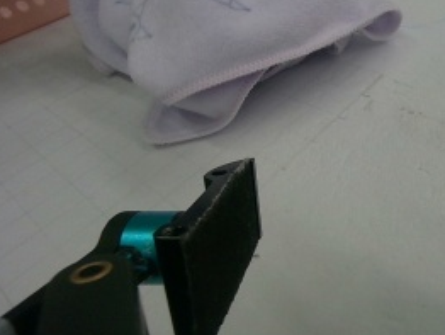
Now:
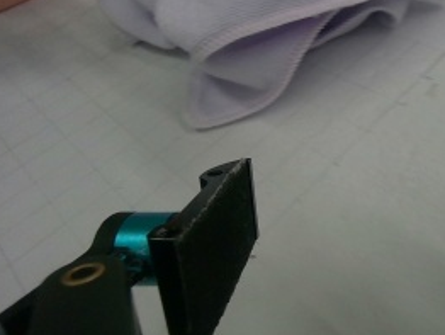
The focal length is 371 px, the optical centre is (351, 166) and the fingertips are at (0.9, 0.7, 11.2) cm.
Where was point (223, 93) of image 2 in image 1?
[184, 117]
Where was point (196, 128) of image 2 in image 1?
[162, 146]
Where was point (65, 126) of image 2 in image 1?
[42, 148]
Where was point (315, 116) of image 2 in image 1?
[266, 131]
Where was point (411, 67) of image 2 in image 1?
[353, 87]
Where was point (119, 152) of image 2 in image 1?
[93, 168]
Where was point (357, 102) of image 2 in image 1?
[304, 118]
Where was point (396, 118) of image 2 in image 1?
[337, 129]
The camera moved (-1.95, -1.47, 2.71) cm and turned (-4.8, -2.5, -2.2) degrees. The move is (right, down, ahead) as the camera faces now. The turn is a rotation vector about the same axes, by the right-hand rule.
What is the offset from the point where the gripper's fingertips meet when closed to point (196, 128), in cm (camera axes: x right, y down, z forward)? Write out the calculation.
Match in image 1: (162, 146)
Lens distortion: small
With the camera's turn undone = (162, 146) rotated by (4.8, 2.5, 2.2) degrees = (182, 108)
Disparity in y = 108 - 128 = -20 px
Pixels from centre = 108 - 166 = -58 px
Depth = (focal length · move down - pixels from centre · move ahead) / disparity = (371 · (-1.47) - (-58) · 2.71) / (-20) = (-545.37 - (-157.18)) / (-20) = -388.19 / (-20) = 19.4 cm
Right of the camera = (x - centre x) · depth / focal length = (196 - 351) · 19.4 / 371 = -8.1 cm
Down from the camera = (y - centre y) · depth / focal length = (128 - 166) · 19.4 / 371 = -2.0 cm
From the fingertips = (right, down, depth) - fingertips = (-8.1, -2.0, 19.4) - (0.9, 0.7, 11.2) = (-9.0, -2.7, 8.2) cm
Between the fingers? no
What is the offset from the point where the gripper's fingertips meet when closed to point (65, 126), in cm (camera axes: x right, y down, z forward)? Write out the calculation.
Match in image 1: (42, 148)
Lens distortion: small
With the camera's turn undone = (42, 148) rotated by (4.8, 2.5, 2.2) degrees = (67, 107)
Disparity in y = 107 - 126 = -19 px
Pixels from centre = 107 - 166 = -59 px
Depth = (focal length · move down - pixels from centre · move ahead) / disparity = (371 · (-1.47) - (-59) · 2.71) / (-19) = (-545.37 - (-159.89)) / (-19) = -385.48 / (-19) = 20.3 cm
Right of the camera ≈ -15.8 cm
Down from the camera ≈ -2.2 cm
From the fingertips = (right, down, depth) - fingertips = (-15.8, -2.2, 20.3) - (0.9, 0.7, 11.2) = (-16.7, -2.9, 9.1) cm
Between the fingers? no
